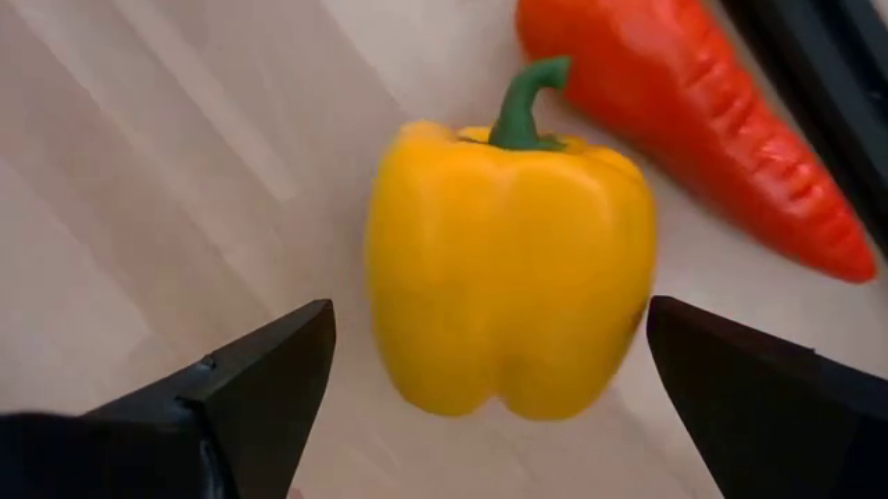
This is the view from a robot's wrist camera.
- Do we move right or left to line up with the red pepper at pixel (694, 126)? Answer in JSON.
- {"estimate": "right"}
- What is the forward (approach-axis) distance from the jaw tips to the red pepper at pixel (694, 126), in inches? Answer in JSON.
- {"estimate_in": 1.1}
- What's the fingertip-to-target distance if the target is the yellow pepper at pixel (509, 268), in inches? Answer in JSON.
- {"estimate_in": 0.8}
